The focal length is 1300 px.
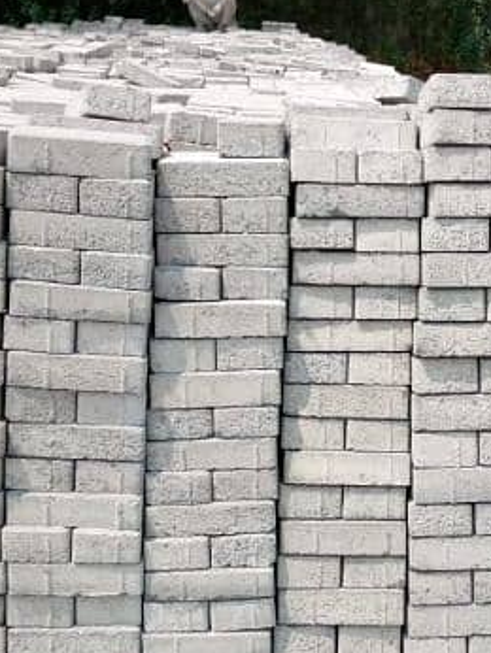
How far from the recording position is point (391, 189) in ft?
10.1

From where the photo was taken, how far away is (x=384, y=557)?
3.26m

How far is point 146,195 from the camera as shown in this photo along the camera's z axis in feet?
9.93

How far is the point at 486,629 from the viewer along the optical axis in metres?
3.30

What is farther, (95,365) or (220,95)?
(220,95)

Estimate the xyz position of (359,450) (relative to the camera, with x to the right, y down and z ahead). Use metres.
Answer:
(0.28, 0.31, 3.20)

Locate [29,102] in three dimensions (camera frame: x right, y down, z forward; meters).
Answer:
(-0.65, -0.67, 3.96)

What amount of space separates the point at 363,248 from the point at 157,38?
791cm

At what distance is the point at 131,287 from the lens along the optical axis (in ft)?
10.0

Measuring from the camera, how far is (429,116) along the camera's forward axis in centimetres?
308

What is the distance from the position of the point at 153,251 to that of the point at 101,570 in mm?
790

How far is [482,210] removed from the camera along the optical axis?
3081 millimetres

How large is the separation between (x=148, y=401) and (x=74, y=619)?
1.91 ft

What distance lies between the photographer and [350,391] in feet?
10.5

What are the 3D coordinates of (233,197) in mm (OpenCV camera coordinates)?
(-28, -307, 3083)

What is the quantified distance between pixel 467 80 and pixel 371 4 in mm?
17401

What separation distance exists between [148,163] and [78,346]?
46cm

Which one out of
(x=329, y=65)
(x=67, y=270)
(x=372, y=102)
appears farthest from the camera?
(x=329, y=65)

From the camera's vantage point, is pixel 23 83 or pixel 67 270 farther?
pixel 23 83

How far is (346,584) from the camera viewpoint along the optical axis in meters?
3.28

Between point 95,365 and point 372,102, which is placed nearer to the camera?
point 95,365

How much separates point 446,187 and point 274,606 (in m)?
1.14

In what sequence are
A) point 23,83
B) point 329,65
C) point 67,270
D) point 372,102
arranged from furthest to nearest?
point 329,65 → point 23,83 → point 372,102 → point 67,270
